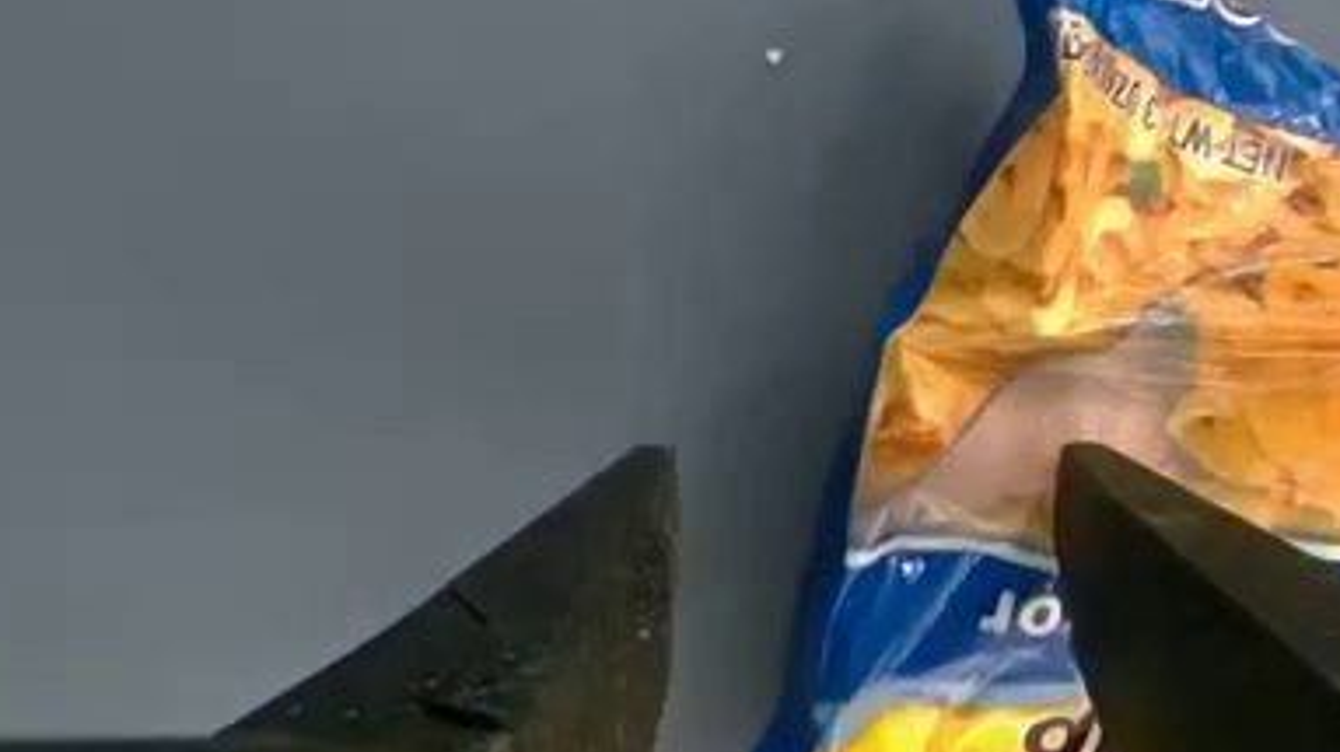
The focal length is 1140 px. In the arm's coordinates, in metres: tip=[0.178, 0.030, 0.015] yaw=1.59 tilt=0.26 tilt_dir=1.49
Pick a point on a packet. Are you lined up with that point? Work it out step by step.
Packet: pixel (1226, 295)
Spot straight below the gripper: (897, 506)
Gap right in the image ≈ 0.029 m
Gap up in the image ≈ 0.020 m
Image right, in the arm's axes = (cos(yaw), sin(yaw)) = (cos(1.59), sin(1.59)) = (-0.019, 1.000)
Image up, in the arm's axes = (-sin(yaw), cos(yaw)) = (-1.000, -0.019)
Move = gap right × image right + gap up × image up = 0.029 × (-0.019, 1.000) + 0.020 × (-1.000, -0.019) = (-0.021, 0.029) m
Goal = tip + move = (0.178, 0.030) + (-0.021, 0.029) = (0.157, 0.059) m
Length of the move = √((-0.021)² + 0.029²) = 0.036 m
Lined up (within 0.02 m)? 0.036 ≥ 0.02, so no
